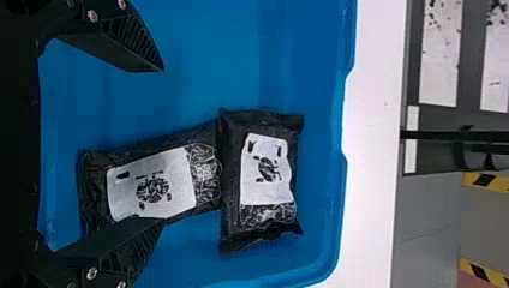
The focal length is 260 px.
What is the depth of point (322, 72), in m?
0.26
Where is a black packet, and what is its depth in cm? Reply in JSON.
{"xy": [258, 133], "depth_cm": 24.5}
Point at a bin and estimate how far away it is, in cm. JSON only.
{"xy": [257, 54], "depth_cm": 27.9}
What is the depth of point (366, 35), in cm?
35.1
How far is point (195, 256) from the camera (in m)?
0.24
